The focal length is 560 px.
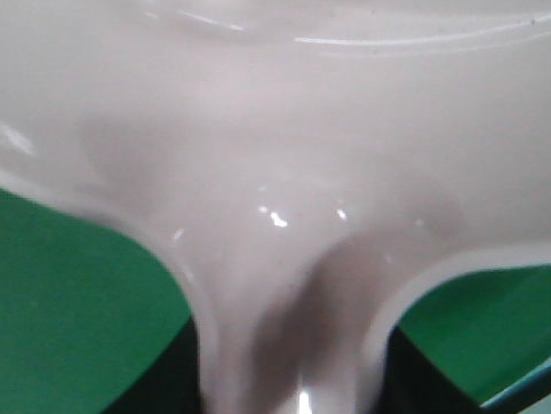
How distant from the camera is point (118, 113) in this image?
0.376ft

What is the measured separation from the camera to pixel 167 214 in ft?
0.375

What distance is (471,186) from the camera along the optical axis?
0.112 metres

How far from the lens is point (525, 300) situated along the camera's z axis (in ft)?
0.578

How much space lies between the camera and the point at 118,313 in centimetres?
20.6

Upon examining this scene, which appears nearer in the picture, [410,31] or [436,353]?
[410,31]

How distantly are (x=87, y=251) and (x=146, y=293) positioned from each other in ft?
0.081

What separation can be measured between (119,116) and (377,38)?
2.17 inches

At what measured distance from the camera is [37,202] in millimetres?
153

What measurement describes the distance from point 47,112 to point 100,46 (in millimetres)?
17

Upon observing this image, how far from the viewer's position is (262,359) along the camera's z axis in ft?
0.338

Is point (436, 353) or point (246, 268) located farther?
point (436, 353)

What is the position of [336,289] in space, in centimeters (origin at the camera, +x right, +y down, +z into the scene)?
(1.2, 1.6, 10.6)

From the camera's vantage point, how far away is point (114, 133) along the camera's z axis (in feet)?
0.378

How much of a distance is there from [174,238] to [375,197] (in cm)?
4.1

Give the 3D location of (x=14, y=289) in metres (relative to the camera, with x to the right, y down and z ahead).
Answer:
(-0.094, 0.030, 0.207)

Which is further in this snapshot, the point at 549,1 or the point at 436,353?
the point at 436,353

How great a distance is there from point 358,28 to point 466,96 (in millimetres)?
26

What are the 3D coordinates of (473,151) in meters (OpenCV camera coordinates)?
(0.040, -0.011, 0.113)

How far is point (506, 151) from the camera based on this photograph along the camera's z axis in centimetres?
11.1

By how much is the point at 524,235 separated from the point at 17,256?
0.518 feet
